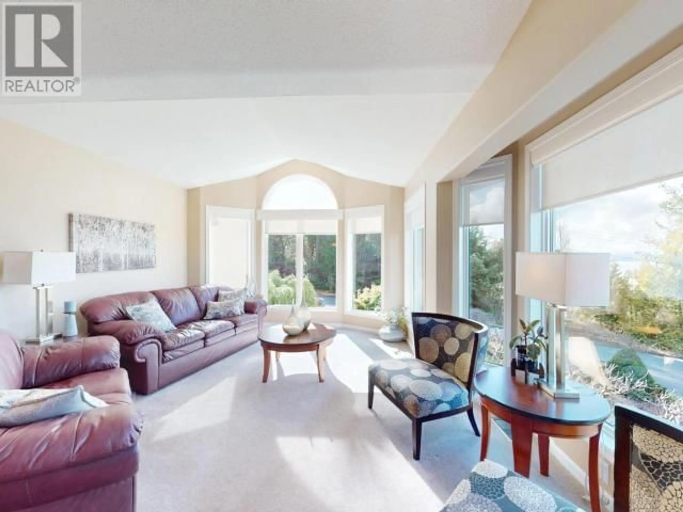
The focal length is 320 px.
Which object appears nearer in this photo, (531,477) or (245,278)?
(531,477)

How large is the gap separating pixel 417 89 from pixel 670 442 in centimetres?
210

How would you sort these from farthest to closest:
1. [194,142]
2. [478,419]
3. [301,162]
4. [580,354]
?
[301,162]
[194,142]
[478,419]
[580,354]

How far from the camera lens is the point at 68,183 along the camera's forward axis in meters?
3.53

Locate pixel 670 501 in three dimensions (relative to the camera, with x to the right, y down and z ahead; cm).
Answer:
(99, 74, 96)

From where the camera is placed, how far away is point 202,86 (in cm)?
210

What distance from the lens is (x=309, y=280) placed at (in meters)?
6.46

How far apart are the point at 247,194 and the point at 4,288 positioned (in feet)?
12.9

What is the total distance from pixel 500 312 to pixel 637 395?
129 centimetres

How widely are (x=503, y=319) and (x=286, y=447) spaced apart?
218 centimetres

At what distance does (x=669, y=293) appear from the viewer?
1576 millimetres

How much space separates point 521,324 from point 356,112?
7.74 ft

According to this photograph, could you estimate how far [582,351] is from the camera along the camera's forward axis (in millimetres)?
2184

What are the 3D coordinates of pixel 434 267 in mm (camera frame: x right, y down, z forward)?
(1020, 126, 3479)

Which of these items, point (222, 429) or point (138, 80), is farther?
point (222, 429)

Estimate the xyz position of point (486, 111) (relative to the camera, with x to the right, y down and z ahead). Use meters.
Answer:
(0.97, -0.96, 2.11)

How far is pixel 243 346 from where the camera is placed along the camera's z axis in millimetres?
4723

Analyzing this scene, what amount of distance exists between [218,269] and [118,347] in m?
3.48

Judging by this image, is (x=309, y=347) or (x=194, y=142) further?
(x=194, y=142)

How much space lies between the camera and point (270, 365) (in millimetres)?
3941

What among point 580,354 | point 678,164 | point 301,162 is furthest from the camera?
point 301,162

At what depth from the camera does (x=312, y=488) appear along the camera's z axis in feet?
6.31

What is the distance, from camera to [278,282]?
6539 millimetres
